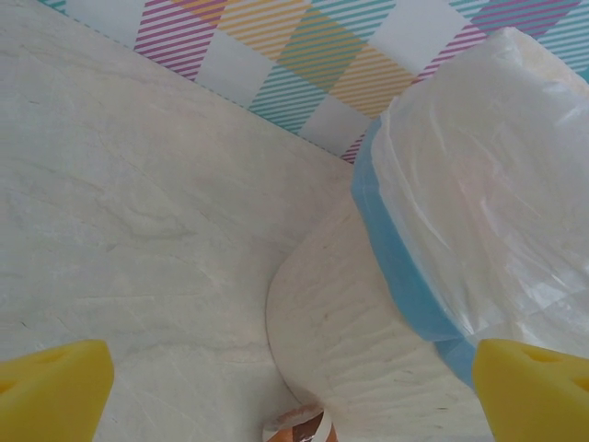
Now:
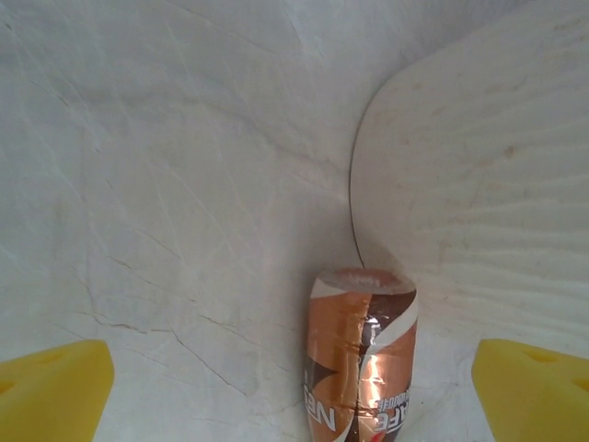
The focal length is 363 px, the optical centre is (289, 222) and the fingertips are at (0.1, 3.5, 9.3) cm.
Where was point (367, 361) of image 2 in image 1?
out of view
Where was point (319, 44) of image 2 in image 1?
[223, 274]
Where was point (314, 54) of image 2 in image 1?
[221, 282]
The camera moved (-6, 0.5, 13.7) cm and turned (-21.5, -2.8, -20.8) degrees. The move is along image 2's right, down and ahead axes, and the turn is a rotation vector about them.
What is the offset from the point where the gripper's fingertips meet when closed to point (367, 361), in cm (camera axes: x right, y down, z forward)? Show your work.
Match in image 1: out of view, so can't triangulate
Depth by eye: about 17.8 cm
Right of the camera = (x - centre x) * depth / focal length = (367 - 289) * 17.8 / 363 = 3.8 cm
Down from the camera = (y - centre y) * depth / focal length = (361 - 222) * 17.8 / 363 = 6.8 cm
Offset = (right, down, depth) - fingertips = (3.8, 6.8, 17.8) - (0.1, 3.5, 9.3) = (3.7, 3.3, 8.5) cm
Would closing now pinch that exact spot? no
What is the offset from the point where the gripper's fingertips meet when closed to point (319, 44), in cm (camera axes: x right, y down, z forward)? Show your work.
Match in image 1: (223, 274)
Lens distortion: small
Without the rotation = (223, 274) rotated by (21.5, 2.8, 20.8) degrees = (250, 114)
Shift in y = 114 - 44 = 70 px
Pixels from centre = 114 - 222 = -108 px
Depth = (focal length * move down - pixels from centre * move ahead) / shift = (363 * 0.5 - (-108) * 13.7) / 70 = (181.5 - (-1479.6)) / 70 = 1661.1 / 70 = 23.7 cm
Right of the camera = (x - centre x) * depth / focal length = (319 - 289) * 23.7 / 363 = 2.0 cm
Down from the camera = (y - centre y) * depth / focal length = (44 - 222) * 23.7 / 363 = -11.6 cm
Offset = (right, down, depth) - fingertips = (2.0, -11.6, 23.7) - (0.1, 3.5, 9.3) = (1.9, -15.1, 14.4) cm
Would closing now pinch that exact spot? no
